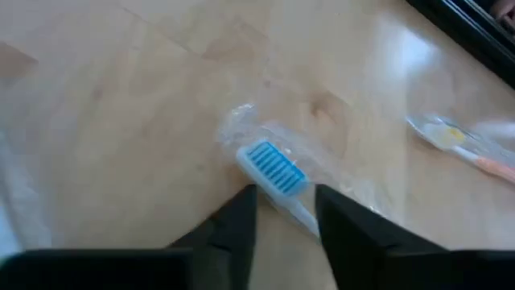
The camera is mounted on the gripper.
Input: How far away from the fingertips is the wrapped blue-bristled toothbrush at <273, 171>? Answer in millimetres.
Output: 10
